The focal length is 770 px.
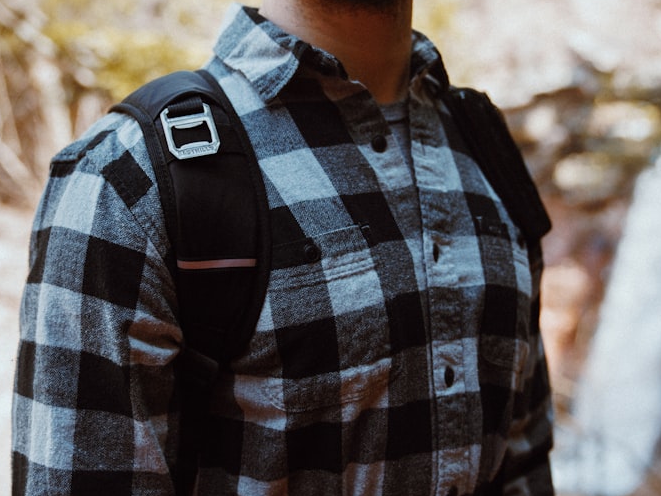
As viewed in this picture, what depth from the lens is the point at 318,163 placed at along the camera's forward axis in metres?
1.15

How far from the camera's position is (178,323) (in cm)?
101

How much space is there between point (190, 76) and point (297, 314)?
1.31ft

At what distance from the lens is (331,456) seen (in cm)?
111

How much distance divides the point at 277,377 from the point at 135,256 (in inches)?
10.2

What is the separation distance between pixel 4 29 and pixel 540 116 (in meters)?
6.79

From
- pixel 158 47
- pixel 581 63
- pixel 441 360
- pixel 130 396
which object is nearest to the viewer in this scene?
pixel 130 396

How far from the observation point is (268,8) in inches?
50.9

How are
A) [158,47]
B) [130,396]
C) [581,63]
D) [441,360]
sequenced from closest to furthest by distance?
[130,396] < [441,360] < [158,47] < [581,63]

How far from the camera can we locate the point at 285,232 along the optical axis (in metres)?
1.06

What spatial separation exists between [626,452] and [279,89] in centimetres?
728

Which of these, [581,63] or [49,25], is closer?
[49,25]

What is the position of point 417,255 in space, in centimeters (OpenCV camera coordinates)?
(13, 1, 119)

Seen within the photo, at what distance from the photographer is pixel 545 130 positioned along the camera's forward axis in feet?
32.5

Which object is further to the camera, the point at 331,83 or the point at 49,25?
the point at 49,25

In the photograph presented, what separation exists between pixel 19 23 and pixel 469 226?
15.7ft

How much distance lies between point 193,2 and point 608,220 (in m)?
5.93

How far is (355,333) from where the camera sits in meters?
1.09

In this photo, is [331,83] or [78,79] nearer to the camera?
[331,83]

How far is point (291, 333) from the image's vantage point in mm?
1047

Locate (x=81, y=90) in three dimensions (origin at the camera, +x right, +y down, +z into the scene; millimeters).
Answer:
(-1799, -1138, 5450)

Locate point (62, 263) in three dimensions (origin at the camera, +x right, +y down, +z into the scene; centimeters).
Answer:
(-34, 2, 98)

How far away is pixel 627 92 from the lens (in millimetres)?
9616
